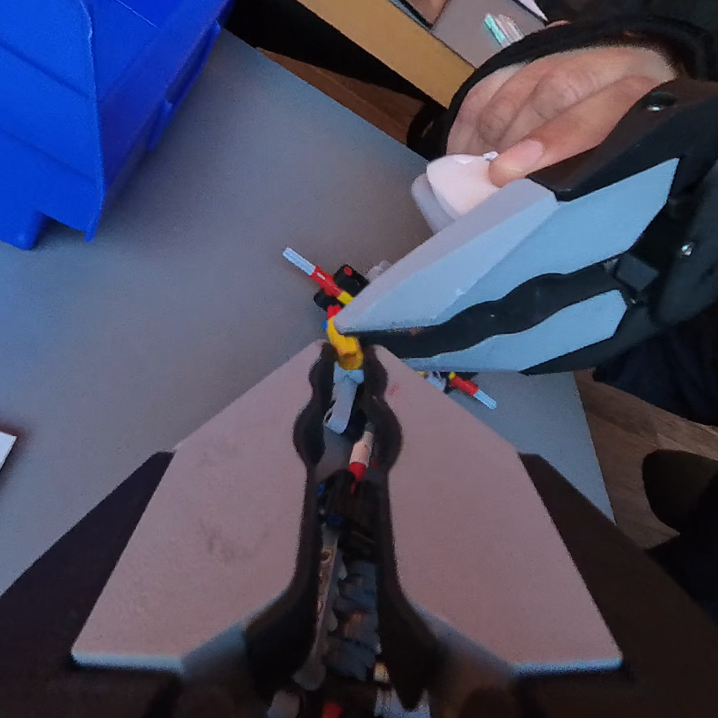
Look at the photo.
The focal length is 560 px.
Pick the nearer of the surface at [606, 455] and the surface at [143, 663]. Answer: The surface at [143, 663]
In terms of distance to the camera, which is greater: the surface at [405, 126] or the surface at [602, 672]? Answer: The surface at [405, 126]
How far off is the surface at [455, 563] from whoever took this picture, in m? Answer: About 0.074 meters
